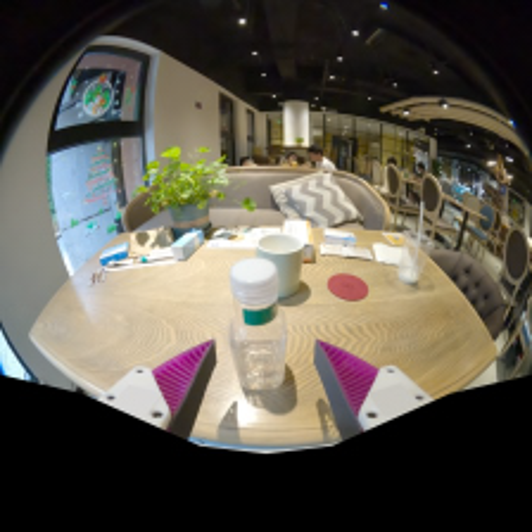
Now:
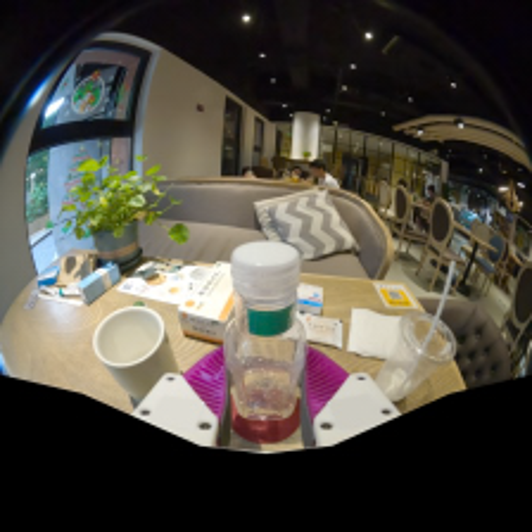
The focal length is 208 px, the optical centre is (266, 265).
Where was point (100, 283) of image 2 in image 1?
[193, 243]
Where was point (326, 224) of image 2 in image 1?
[334, 200]
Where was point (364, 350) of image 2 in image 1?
[386, 260]
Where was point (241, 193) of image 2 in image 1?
[257, 179]
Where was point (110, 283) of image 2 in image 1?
[198, 244]
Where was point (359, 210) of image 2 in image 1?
[359, 187]
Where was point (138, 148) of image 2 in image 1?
[151, 145]
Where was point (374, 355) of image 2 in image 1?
[392, 262]
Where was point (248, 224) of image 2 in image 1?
[265, 205]
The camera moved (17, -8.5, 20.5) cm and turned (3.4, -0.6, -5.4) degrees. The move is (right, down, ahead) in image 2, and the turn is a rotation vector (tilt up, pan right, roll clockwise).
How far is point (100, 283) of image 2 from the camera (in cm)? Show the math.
Match in image 1: (193, 243)
Lens distortion: too large to triangulate
Estimated depth ≈ 33.9 cm
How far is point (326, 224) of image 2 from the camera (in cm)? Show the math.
Match in image 1: (334, 200)
Lens distortion: too large to triangulate
Estimated depth ≈ 106.7 cm
